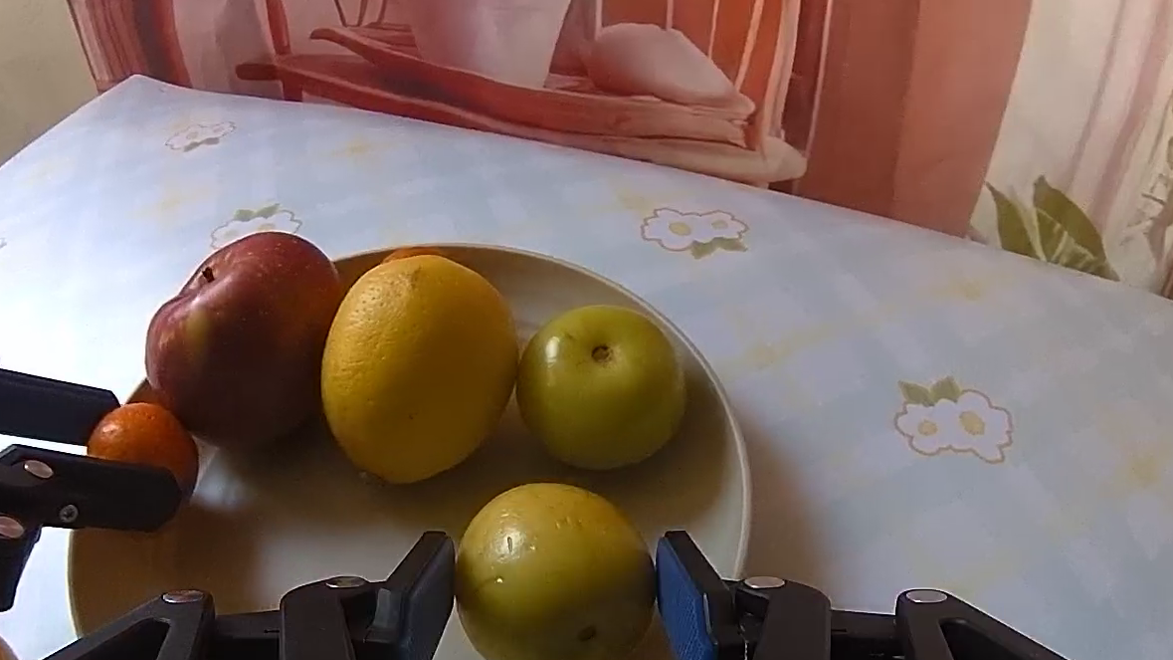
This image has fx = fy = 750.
Input: If the robot turns its camera a little to the right, does the cream plate at pixel (x=289, y=517) move toward the middle of the view?
Output: No
Input: From the camera's viewpoint, on which side of the yellow lemon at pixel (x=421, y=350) is the red apple at pixel (x=239, y=346) not located: left or right?
Output: Right
Input: Scanning the photo from right to left, which object comes up first: the red apple at pixel (x=239, y=346) or the green apple at pixel (x=598, y=373)?
Output: The green apple
Input: Which is horizontally closer to the right edge of the image, the green apple at pixel (x=598, y=373) or the yellow lemon?
Output: The green apple
